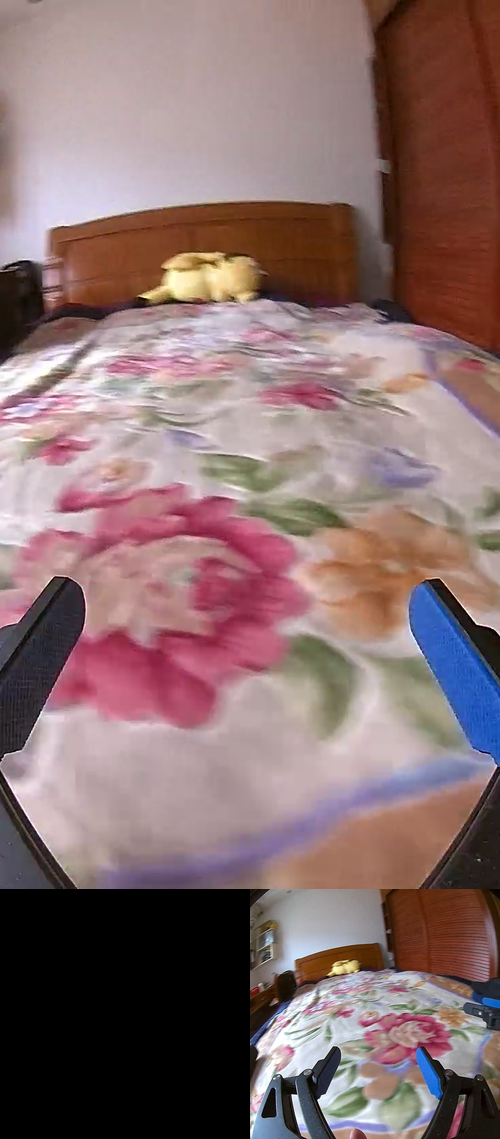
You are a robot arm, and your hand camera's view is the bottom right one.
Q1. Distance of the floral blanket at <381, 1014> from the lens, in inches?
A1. 18.7 inches

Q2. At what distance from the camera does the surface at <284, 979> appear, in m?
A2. 1.041 meters

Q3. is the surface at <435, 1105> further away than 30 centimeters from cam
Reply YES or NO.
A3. NO

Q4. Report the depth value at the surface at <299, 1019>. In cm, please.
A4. 53.5 centimeters

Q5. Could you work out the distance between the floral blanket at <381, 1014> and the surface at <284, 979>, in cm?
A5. 128.2 centimeters

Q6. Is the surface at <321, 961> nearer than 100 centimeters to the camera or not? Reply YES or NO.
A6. NO

